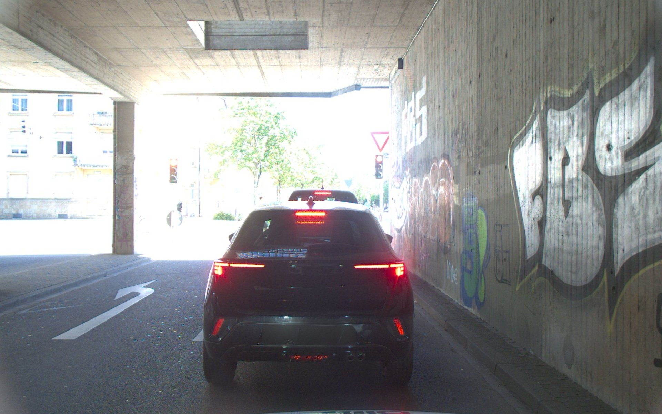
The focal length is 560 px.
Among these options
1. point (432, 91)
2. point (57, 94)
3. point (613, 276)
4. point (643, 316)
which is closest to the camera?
point (643, 316)

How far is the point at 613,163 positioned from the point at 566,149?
2.71 ft

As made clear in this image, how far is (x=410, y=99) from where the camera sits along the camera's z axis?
12.7 m

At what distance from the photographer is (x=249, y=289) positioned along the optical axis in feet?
14.6

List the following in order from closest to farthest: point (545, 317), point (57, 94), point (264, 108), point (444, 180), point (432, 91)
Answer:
1. point (545, 317)
2. point (444, 180)
3. point (432, 91)
4. point (57, 94)
5. point (264, 108)

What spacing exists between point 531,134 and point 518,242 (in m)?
1.14

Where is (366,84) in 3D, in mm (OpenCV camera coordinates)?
(904, -3378, 16563)

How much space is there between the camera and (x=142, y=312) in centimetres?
783

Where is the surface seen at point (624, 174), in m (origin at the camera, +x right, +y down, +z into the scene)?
(2.09, -0.20, 4.02)

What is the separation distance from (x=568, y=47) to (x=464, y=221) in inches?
144

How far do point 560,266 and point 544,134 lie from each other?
4.05 feet

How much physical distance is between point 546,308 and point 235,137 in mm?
53673

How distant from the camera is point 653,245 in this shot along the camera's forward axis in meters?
3.65

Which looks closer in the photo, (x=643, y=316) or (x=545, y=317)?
(x=643, y=316)

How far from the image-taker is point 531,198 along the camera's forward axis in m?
5.70

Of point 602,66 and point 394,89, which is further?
point 394,89

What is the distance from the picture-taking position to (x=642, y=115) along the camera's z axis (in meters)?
3.78

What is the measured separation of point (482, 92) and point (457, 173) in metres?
1.54

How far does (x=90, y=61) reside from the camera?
1221cm

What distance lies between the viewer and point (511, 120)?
628 cm

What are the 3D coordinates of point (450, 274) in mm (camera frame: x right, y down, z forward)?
(1846, 1092, 9046)

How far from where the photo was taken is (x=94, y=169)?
154ft
